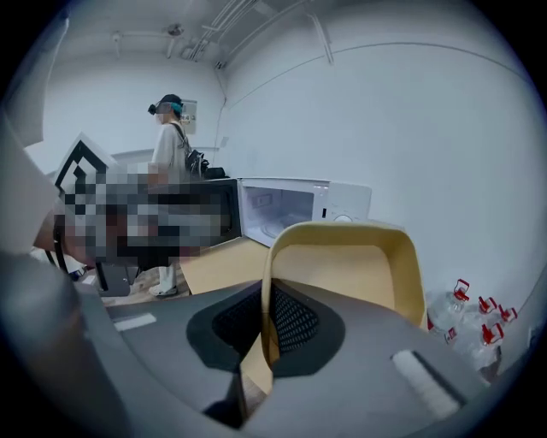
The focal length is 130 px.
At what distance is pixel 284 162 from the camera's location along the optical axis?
126.6 cm

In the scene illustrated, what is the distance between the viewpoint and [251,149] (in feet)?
5.04

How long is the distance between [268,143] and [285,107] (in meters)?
0.42

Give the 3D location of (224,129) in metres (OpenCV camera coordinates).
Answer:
(-0.773, -1.403, 1.808)

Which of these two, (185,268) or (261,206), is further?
(261,206)

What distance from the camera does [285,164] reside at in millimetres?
1270

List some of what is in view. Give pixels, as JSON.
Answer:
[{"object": "person", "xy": [174, 155]}, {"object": "container", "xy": [342, 275]}]

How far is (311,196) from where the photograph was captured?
59.5 centimetres

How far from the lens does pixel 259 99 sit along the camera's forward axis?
1.23 metres

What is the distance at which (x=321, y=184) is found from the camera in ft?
0.90

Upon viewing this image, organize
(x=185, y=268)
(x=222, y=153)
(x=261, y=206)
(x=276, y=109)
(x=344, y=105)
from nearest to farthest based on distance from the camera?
(x=185, y=268), (x=261, y=206), (x=344, y=105), (x=276, y=109), (x=222, y=153)

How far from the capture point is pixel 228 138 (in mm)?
1790

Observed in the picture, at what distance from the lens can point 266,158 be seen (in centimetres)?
141.9

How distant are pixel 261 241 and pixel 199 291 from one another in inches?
10.60

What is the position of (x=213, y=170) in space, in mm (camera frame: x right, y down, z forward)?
(-941, -719, 1909)

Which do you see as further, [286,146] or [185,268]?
[286,146]

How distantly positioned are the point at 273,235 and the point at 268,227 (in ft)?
0.21

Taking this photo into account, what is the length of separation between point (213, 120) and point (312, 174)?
1.87 metres
